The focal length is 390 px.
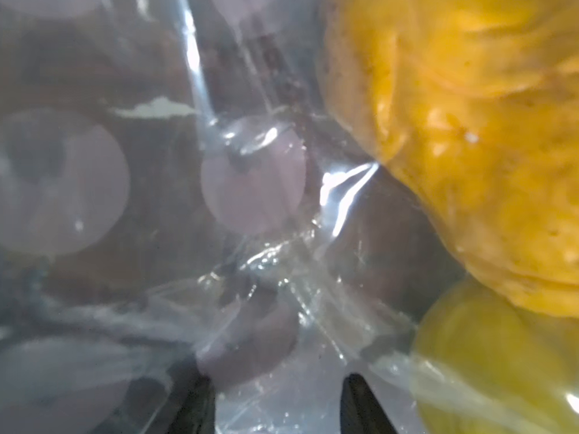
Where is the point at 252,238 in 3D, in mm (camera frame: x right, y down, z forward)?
(-9, 5, 95)

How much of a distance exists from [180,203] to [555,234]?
0.071 metres

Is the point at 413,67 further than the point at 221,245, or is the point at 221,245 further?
the point at 221,245

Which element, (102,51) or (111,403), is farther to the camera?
(111,403)

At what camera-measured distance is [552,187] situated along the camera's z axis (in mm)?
67

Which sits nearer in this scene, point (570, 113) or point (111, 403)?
point (570, 113)

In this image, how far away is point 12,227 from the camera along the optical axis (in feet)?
0.231

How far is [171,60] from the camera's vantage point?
0.073 m

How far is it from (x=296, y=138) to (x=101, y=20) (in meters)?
0.047

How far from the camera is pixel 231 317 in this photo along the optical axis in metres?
0.099

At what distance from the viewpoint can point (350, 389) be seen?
0.092 m

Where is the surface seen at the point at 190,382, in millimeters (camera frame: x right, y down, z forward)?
(-24, 37, 99)

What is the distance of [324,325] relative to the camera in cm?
11.5

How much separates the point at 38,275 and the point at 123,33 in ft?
0.152

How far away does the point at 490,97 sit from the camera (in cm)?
6.5

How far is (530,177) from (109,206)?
78 millimetres

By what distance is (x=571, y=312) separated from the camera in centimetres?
7.7
